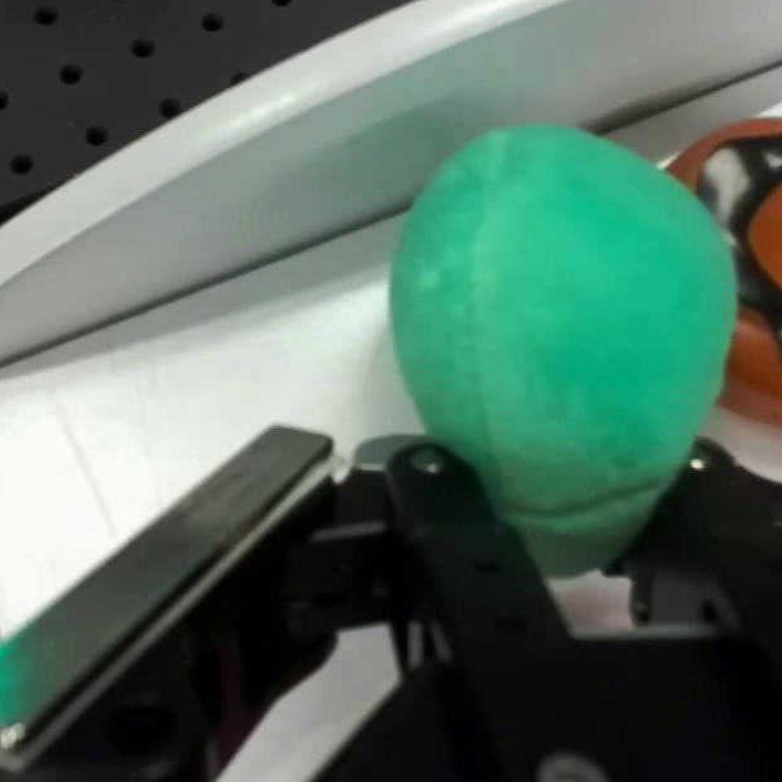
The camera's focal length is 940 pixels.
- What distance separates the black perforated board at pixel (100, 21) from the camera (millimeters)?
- 319 mm
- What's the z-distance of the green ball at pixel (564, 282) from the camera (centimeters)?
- 12.7 cm
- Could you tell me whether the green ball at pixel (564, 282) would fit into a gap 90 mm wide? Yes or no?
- yes
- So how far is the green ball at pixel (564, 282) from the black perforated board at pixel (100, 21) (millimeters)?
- 244 mm
